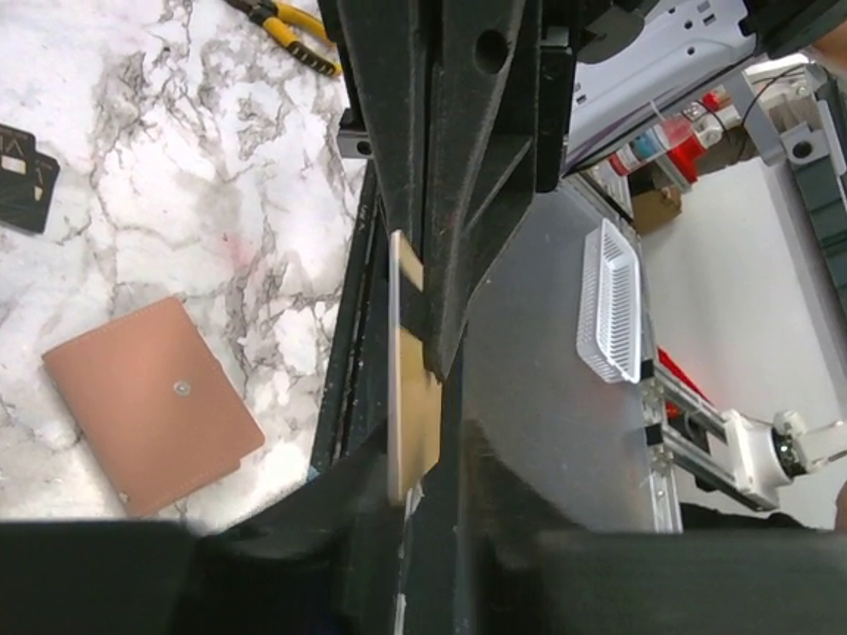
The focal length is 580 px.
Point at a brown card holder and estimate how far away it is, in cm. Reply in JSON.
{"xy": [150, 404], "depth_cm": 32.2}
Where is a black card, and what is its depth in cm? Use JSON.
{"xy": [13, 175], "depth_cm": 33.5}
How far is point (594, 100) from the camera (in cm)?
47.3
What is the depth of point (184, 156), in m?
0.430
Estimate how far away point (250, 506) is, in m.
0.378
